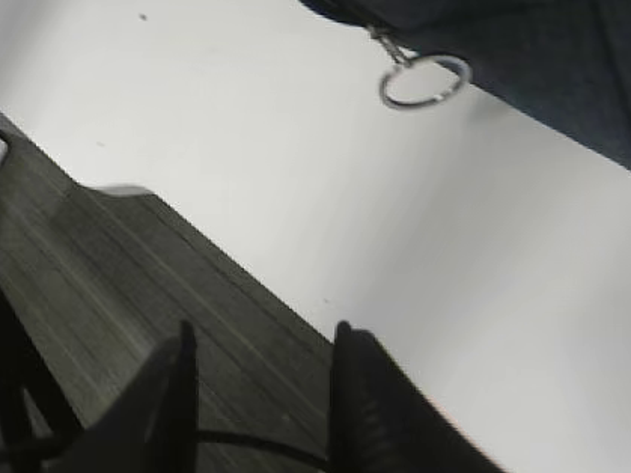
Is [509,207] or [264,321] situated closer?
[509,207]

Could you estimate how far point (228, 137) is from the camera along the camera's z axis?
14.63 inches

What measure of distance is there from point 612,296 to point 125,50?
303 mm

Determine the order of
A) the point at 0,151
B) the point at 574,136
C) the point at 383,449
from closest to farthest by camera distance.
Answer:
the point at 383,449 → the point at 574,136 → the point at 0,151

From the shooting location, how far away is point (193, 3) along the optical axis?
0.41 m

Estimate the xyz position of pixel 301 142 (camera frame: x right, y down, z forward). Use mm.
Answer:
(-6, -44, 345)

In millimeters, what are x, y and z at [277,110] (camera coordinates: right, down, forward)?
(-18, -61, 357)

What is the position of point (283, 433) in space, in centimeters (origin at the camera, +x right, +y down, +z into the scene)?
(-5.4, 33.2, 125.4)

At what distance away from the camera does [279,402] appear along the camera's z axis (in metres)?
1.27

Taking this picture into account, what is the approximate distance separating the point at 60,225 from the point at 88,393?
411 mm

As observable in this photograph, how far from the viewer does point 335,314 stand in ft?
1.04

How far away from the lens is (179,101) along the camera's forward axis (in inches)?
15.61

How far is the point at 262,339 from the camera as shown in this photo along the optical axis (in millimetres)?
1315

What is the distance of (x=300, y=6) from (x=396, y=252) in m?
0.14

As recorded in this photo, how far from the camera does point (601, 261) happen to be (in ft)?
0.87

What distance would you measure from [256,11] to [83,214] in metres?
1.39

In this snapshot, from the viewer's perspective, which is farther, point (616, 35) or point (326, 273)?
point (326, 273)

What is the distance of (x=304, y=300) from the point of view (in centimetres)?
32.6

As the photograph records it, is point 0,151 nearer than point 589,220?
No

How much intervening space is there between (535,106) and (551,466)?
121 mm

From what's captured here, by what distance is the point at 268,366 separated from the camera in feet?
4.25

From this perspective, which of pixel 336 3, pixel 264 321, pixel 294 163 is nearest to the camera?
pixel 336 3

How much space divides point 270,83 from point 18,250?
1596 millimetres
